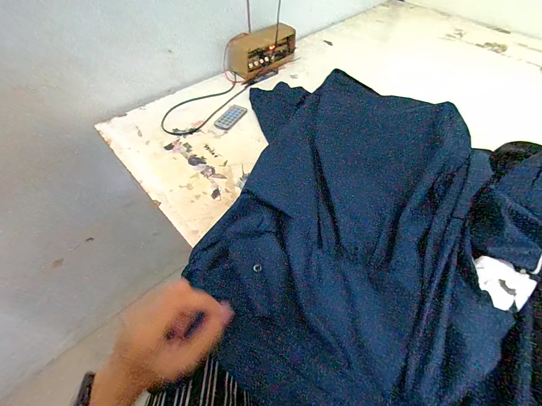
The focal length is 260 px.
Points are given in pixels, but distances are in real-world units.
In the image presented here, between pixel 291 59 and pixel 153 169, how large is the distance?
0.504m

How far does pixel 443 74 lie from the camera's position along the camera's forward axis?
29.99 inches

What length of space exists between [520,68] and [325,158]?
0.719m

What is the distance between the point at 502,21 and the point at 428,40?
0.597m

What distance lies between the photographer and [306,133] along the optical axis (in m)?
0.500

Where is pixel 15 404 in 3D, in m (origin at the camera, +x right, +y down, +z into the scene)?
(-1.023, 0.809, 1.051)

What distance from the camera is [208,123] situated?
23.18 inches

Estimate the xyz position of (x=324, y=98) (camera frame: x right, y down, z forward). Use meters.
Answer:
(0.121, -0.237, 0.596)

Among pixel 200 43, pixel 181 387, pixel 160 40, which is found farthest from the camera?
pixel 200 43

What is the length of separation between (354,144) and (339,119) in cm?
9.0

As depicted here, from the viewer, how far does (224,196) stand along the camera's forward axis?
0.473 metres

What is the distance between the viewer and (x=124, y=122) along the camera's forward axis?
582mm

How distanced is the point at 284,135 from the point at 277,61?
1.150ft

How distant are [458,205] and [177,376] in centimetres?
39.8

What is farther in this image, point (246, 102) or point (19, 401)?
point (19, 401)

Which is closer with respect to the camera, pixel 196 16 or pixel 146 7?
pixel 146 7

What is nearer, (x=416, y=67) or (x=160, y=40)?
(x=160, y=40)

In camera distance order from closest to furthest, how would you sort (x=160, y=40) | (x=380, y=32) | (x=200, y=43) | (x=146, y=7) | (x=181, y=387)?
(x=181, y=387)
(x=146, y=7)
(x=160, y=40)
(x=200, y=43)
(x=380, y=32)

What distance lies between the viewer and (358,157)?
0.472 m

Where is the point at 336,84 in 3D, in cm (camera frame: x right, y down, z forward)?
(15.4, -27.9, 61.6)

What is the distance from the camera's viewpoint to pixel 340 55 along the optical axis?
31.04 inches

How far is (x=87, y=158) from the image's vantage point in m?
0.602

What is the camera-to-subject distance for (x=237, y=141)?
0.559m
